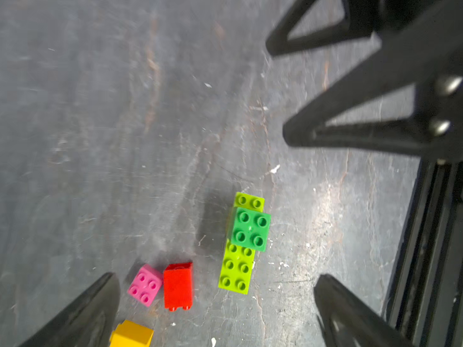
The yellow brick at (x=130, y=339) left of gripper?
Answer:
Yep.
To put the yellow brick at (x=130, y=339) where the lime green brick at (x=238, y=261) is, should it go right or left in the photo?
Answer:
Right.
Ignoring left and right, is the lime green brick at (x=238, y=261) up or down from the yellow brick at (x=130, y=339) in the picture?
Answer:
Up.
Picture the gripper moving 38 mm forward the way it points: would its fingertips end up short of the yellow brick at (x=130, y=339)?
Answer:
Yep.
